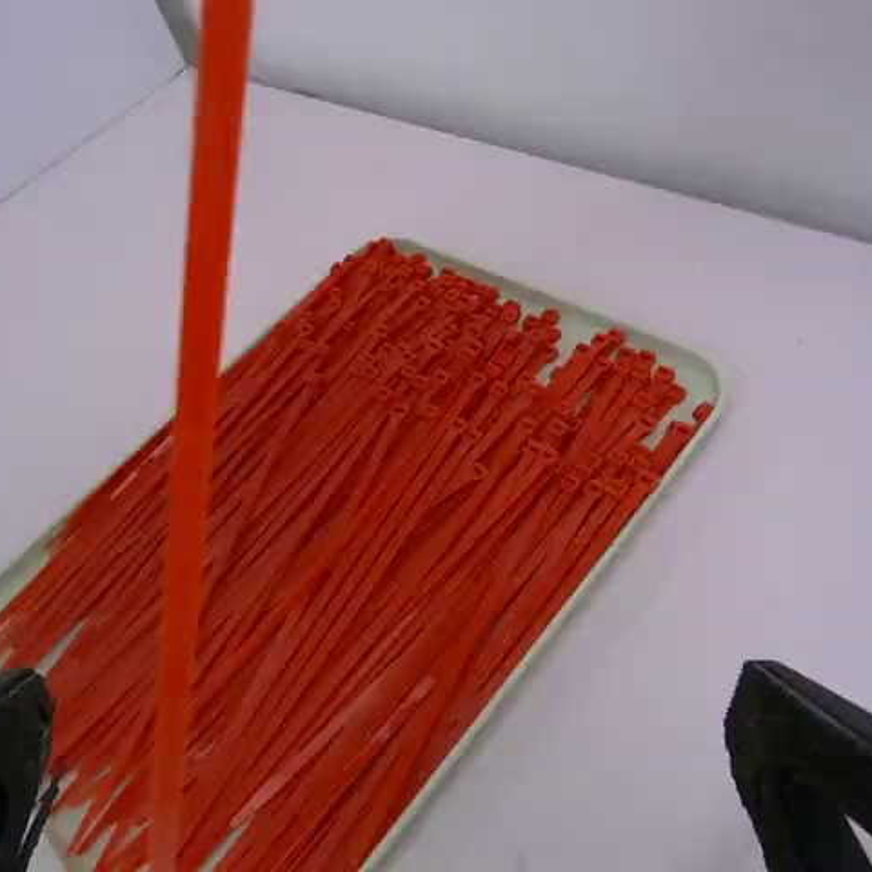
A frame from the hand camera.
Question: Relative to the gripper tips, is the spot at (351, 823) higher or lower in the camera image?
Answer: Lower

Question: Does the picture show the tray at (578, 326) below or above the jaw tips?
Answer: Above

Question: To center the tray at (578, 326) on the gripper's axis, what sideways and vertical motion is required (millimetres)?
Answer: Right 107 millimetres, down 45 millimetres

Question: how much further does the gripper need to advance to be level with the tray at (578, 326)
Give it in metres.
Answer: 0.330 metres

